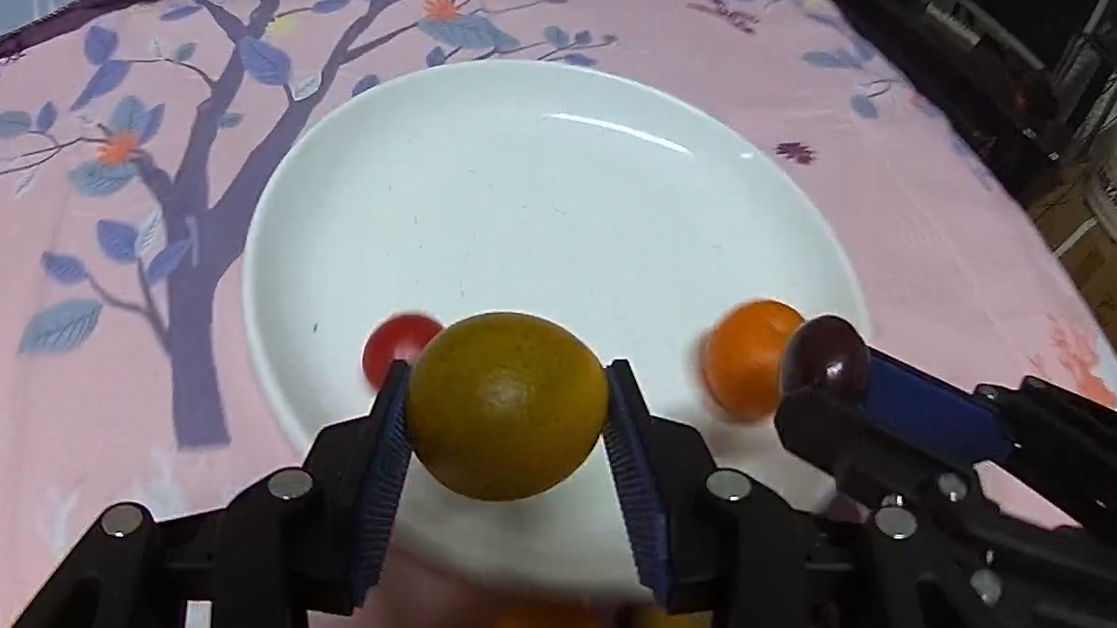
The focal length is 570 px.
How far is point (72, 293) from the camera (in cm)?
19.9
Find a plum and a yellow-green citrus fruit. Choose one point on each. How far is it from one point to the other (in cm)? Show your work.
Plum: pixel (828, 360), depth ≈ 12.2 cm
Yellow-green citrus fruit: pixel (507, 403), depth ≈ 9.6 cm
Difference across the image ≈ 7.9 cm
Depth difference = 12.2 - 9.6 = 2.6 cm
Total distance = √(difference across the image² + depth difference²) = √(7.9² + 2.6²) = 8.3 cm
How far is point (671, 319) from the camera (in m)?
0.235
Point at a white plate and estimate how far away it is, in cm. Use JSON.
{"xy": [516, 183], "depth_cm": 27.2}
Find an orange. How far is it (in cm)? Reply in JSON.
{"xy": [749, 369], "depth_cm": 18.9}
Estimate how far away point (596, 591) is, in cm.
13.2
